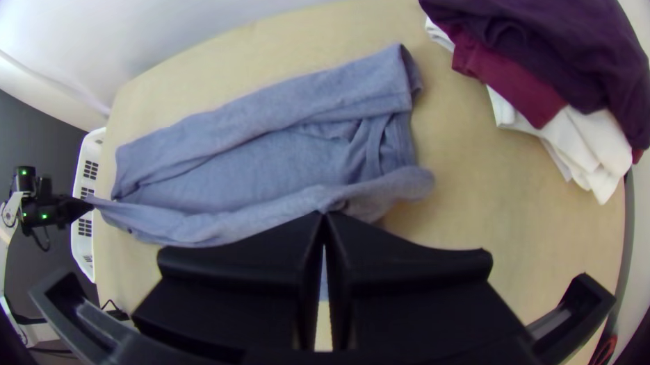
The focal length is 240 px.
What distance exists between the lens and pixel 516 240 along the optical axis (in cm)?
18.9

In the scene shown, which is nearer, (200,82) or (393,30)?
(393,30)

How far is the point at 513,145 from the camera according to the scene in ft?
0.665

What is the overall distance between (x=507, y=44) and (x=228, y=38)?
0.444m

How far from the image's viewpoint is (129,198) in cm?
37.6

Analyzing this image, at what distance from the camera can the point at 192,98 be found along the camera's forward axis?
14.40 inches

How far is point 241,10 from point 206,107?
0.249 m

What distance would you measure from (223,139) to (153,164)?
175 mm

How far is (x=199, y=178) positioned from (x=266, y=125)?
13.8 centimetres

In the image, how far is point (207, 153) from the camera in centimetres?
31.2

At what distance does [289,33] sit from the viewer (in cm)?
31.9

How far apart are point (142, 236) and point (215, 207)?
20.7 cm

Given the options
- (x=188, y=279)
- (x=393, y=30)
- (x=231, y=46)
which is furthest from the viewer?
(x=231, y=46)

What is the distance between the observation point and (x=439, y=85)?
0.238 meters

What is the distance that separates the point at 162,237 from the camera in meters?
0.304

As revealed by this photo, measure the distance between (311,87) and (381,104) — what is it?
0.087m

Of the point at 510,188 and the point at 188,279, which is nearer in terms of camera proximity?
the point at 188,279

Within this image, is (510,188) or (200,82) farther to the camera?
(200,82)

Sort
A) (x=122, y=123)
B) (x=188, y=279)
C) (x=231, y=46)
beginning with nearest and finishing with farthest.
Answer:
1. (x=188, y=279)
2. (x=231, y=46)
3. (x=122, y=123)

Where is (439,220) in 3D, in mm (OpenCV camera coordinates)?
(115, 41, 222)

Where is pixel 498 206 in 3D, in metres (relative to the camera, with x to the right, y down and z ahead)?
(0.181, 0.031, 0.202)

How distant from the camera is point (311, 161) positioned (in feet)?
0.891

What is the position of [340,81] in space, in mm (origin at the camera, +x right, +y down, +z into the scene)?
(18, -115, 255)
